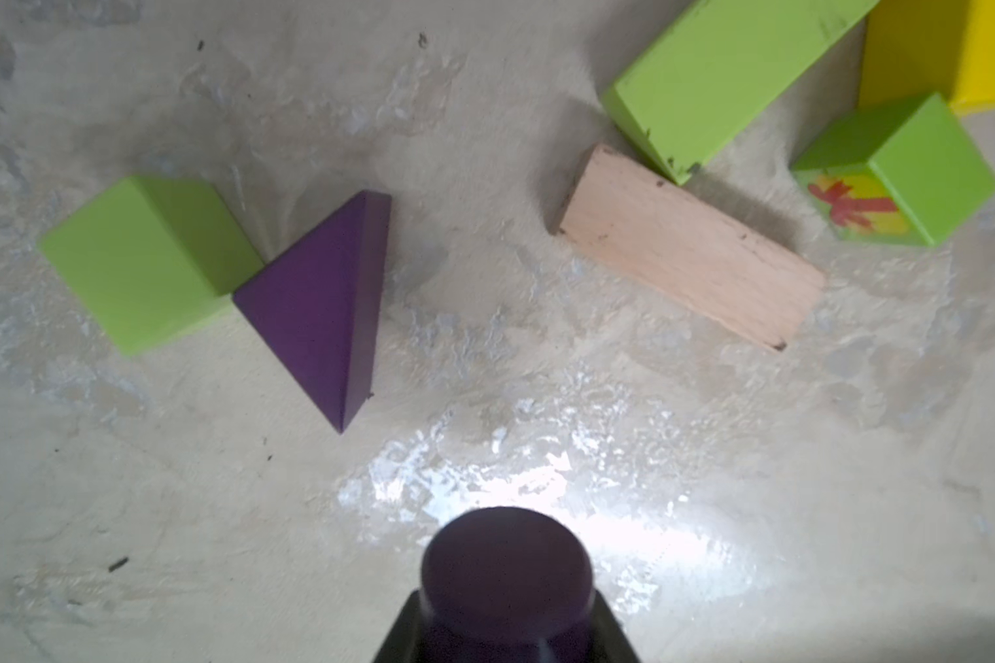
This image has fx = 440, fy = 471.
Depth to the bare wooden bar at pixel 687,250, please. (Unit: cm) It's roughly 11.7 cm from the lens.
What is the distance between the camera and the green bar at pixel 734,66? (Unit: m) The camera is 0.104 m from the green bar at pixel 734,66.
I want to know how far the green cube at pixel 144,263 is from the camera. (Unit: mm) About 101 mm from the camera.
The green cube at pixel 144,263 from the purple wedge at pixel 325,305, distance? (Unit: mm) Best guess: 41 mm.
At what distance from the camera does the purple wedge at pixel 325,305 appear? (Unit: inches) Its depth is about 4.1 in.
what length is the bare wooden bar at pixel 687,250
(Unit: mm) Somewhere around 74 mm.
